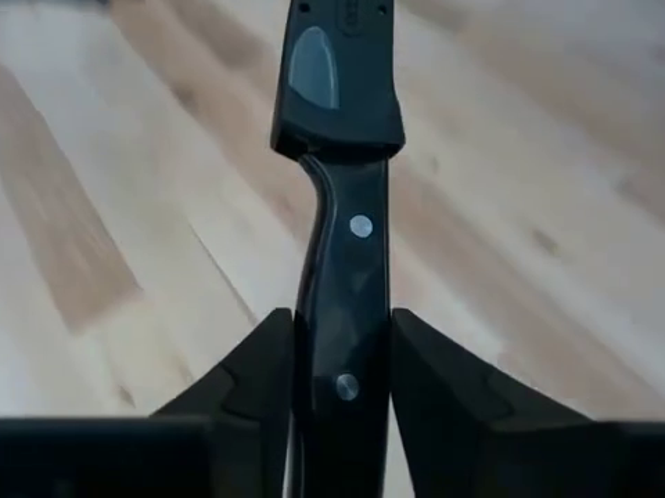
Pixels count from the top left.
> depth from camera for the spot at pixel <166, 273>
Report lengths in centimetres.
25.2
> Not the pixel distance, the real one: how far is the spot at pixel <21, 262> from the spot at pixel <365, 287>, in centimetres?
25.6
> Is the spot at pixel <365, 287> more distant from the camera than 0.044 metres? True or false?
true
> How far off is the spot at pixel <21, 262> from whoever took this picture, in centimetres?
26.2
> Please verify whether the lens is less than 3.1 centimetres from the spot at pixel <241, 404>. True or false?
false
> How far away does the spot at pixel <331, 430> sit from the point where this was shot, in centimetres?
9.1
